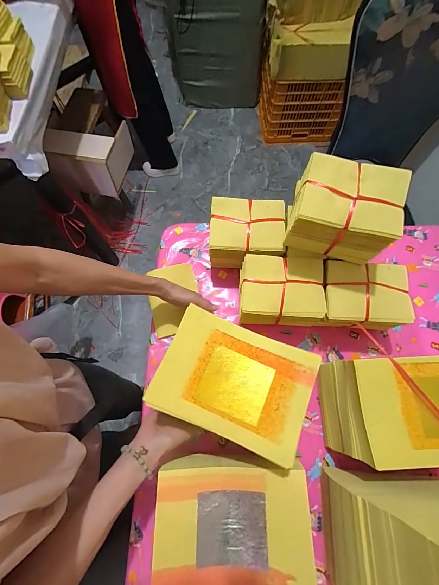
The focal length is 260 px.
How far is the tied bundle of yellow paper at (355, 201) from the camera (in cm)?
47.4
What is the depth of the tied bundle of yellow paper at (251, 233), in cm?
61.1
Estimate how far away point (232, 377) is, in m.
0.399
